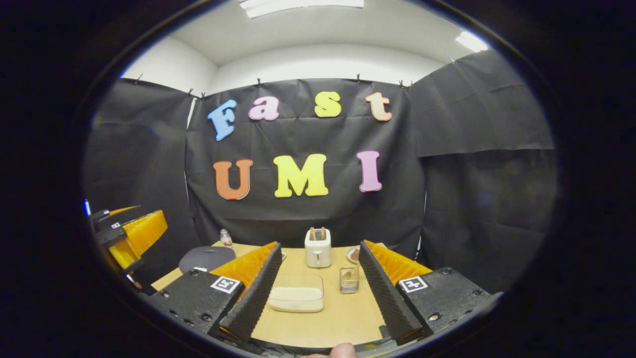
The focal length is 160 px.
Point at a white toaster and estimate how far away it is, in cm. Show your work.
Position in the image: (318, 248)
Edge pixels: (304, 247), (331, 247)
Size in pixels = 331 - 304 = 27 px
True size: about 12.4 cm
Depth = focal length * true size / size in pixels = 160 * 12.4 / 27 = 73.5 cm
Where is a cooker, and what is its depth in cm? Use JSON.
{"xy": [206, 258], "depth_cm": 42.4}
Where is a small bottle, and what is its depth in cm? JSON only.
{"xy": [226, 237], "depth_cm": 73.5}
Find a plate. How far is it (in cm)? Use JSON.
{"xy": [354, 254], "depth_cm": 77.9}
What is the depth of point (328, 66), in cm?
121.1
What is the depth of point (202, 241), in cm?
96.8
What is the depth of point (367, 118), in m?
1.137
